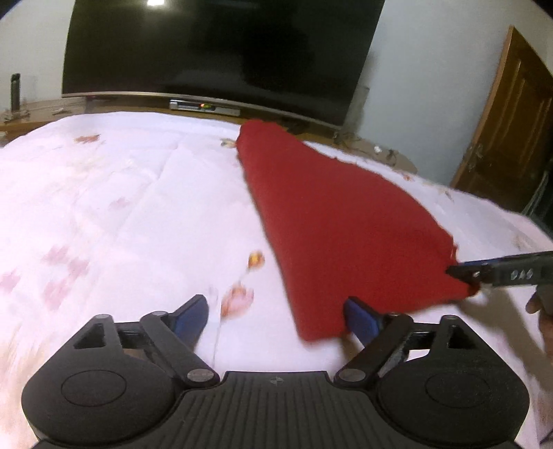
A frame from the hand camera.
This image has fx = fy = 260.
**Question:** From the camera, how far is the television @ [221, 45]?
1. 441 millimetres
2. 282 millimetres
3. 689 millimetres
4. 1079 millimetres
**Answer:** 3. 689 millimetres

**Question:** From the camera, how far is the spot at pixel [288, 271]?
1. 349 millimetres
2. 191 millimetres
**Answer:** 2. 191 millimetres

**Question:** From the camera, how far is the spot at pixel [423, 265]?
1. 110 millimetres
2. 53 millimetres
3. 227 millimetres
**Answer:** 3. 227 millimetres

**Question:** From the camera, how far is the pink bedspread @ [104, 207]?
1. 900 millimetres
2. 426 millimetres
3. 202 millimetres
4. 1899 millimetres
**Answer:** 3. 202 millimetres

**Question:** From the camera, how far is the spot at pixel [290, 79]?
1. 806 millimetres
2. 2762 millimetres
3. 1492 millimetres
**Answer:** 1. 806 millimetres

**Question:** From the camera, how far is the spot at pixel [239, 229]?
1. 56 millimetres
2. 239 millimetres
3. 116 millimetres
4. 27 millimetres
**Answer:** 2. 239 millimetres

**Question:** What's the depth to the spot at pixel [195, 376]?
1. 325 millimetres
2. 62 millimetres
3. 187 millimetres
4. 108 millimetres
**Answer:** 2. 62 millimetres

